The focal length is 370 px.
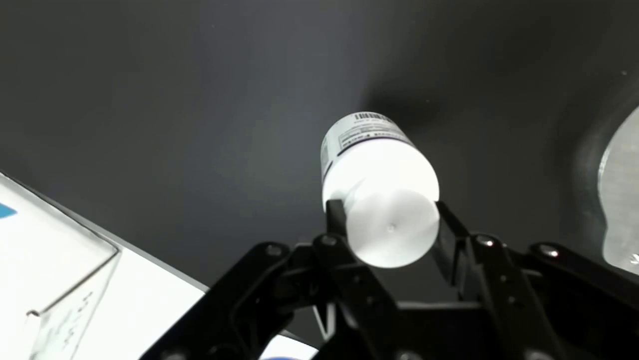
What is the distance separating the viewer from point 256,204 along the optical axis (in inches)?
13.70

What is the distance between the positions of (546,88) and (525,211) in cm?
10.0

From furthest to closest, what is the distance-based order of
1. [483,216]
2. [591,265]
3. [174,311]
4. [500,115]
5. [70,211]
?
[174,311]
[70,211]
[483,216]
[500,115]
[591,265]

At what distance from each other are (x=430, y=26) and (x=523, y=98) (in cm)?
8.8

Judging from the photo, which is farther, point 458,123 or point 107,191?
point 107,191

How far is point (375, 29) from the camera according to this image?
0.27 meters

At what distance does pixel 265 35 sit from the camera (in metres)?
0.29

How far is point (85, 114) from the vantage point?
342mm

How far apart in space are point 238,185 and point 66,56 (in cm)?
18.6

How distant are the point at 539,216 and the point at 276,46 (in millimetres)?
256

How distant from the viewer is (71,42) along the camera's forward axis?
0.32 m

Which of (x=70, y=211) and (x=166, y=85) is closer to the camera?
(x=166, y=85)

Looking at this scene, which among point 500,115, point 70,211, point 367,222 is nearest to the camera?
point 367,222

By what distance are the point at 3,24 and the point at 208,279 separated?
0.30m

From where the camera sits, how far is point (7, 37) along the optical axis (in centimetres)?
32.5

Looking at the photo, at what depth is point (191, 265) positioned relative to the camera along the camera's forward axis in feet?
1.29

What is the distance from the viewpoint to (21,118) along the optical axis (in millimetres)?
357

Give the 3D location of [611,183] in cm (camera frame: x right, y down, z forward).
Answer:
(20.9, 0.1, 26.5)

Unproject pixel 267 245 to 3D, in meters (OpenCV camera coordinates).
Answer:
(-0.018, 0.021, 0.120)

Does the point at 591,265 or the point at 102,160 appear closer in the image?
the point at 591,265

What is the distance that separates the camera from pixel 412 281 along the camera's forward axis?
35.1 centimetres

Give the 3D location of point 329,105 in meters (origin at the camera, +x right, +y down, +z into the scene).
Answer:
(0.006, -0.062, 0.299)
